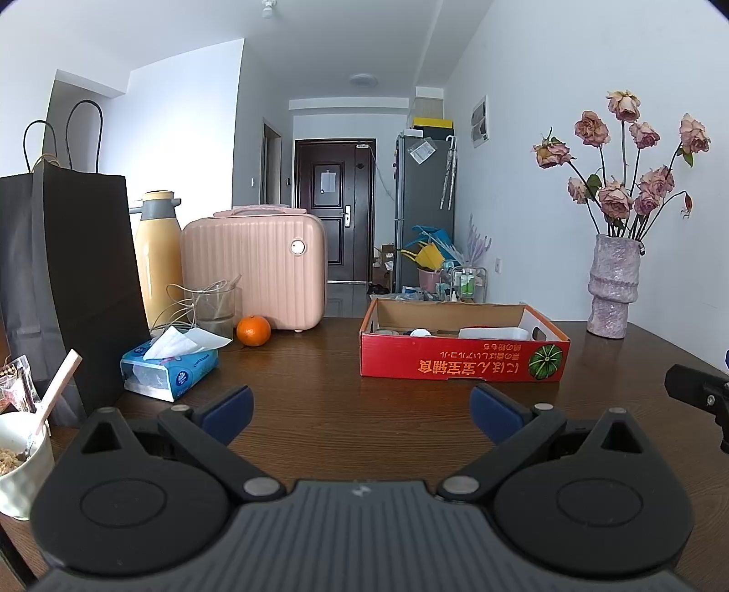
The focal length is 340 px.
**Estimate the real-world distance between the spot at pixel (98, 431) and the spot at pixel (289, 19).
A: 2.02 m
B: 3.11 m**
B

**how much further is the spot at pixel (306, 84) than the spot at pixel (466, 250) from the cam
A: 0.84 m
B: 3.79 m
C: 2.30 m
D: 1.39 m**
A

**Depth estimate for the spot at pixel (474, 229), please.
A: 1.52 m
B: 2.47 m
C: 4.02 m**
B

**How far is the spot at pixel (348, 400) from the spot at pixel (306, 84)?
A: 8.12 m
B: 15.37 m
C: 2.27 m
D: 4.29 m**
D

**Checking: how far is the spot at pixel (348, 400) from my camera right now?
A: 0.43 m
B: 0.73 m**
A

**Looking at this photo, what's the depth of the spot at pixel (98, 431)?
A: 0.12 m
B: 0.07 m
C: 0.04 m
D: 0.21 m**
B

